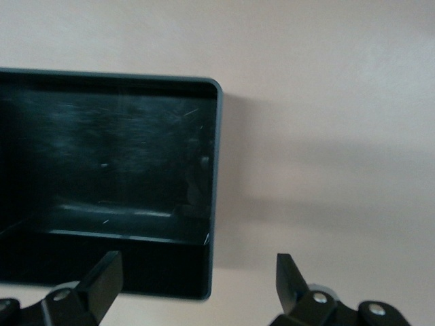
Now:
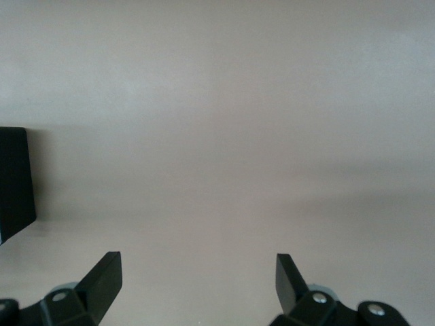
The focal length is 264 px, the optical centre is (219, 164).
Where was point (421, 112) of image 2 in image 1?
[424, 165]
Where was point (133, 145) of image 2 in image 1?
out of view
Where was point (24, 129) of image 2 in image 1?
out of view
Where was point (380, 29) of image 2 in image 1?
[401, 26]
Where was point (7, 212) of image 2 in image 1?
out of view
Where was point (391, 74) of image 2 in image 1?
[397, 100]
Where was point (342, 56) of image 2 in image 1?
[333, 56]
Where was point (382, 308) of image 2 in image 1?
on the gripper
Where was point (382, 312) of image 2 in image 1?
on the gripper
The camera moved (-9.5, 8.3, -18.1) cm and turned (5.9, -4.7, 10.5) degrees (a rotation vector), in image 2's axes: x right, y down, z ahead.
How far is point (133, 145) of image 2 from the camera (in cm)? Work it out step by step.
In image 1: out of view, so can't triangulate
Depth by eye ≈ 55.9 cm
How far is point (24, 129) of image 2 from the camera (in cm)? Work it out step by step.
In image 1: out of view, so can't triangulate
Depth by eye ≈ 57.0 cm
